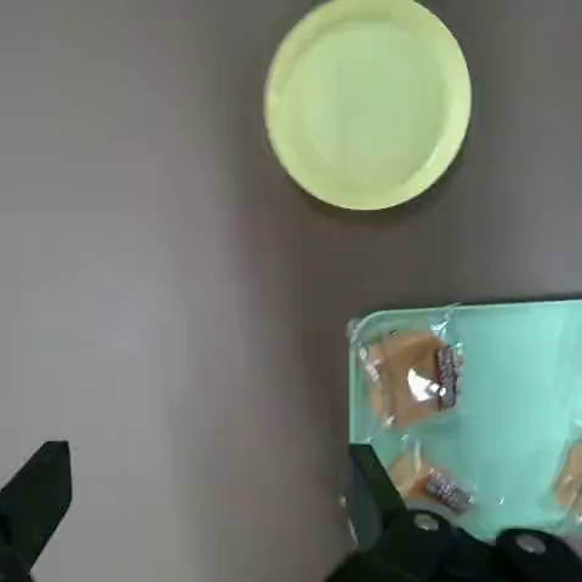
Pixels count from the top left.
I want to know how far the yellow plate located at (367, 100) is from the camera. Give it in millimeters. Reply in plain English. Along the camera's viewing axis, the yellow plate is 431 millimeters out.
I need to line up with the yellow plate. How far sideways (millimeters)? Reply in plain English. The side-to-side move that centers the gripper on the yellow plate is 124 millimeters right.
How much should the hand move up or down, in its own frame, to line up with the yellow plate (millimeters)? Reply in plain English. In the eye-in-hand camera, the up/down gap between the gripper's aim and the yellow plate is 196 millimeters up.
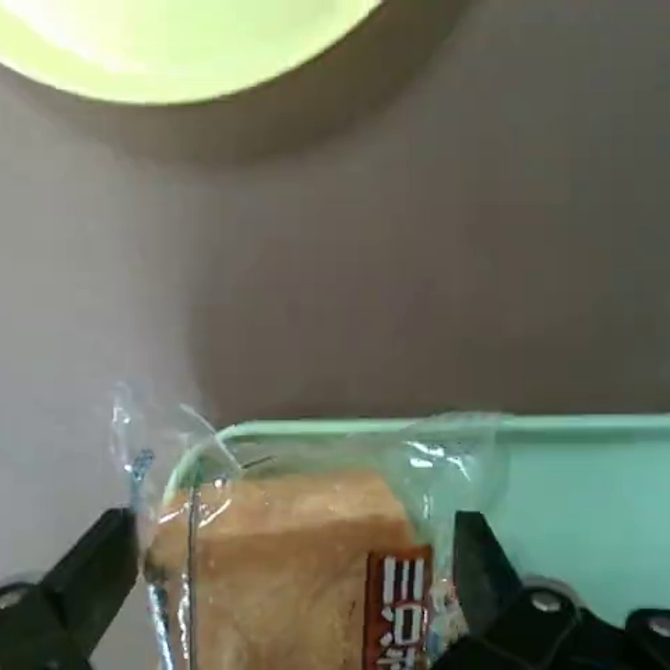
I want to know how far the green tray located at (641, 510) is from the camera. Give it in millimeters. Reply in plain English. Along the camera's viewing axis, the green tray is 188 millimeters out.
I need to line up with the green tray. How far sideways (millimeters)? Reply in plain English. The side-to-side move that centers the gripper on the green tray is 118 millimeters right.
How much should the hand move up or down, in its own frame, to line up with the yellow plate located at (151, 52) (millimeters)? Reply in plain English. In the eye-in-hand camera, the up/down gap between the gripper's aim and the yellow plate is 138 millimeters up.
